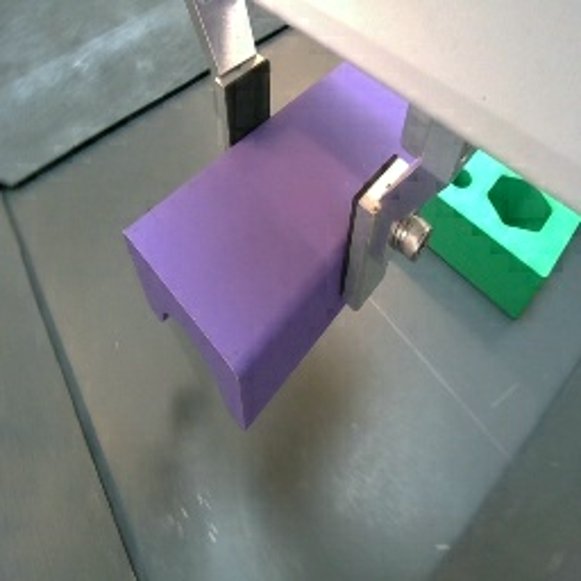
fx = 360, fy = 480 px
Query: Estimate how far pixel [271, 153] lies from pixel [212, 291] in the physical scene. Round it. Tell me briefly.
Result: approx 6 cm
Query: Estimate how far pixel [509, 439] lies from pixel [563, 255] in the physical scene. Round it. Tell me briefly.
Result: approx 17 cm
Query: Estimate how far pixel [51, 275] lies from pixel [173, 386] in the physical scene. Round it. Tell me briefly.
Result: approx 17 cm
Query: How far does pixel [271, 153] lie from the point of view of this shot? Round it. Answer in a sentence.
Result: The camera is 14 cm from pixel [271, 153].
Query: Are the camera and pixel [51, 275] separated by more than 20 cm? Return a boolean.
Result: true
Query: Say the depth of pixel [563, 255]. Round it. Tell me briefly.
Result: 34 cm, roughly.
Query: Range to pixel [212, 291]? Round it. Tell me briefly.
Result: Close to 11 cm.
Query: I want to know how far pixel [509, 439] is from the camera. Round it. Tell me briefly.
Result: 27 cm.
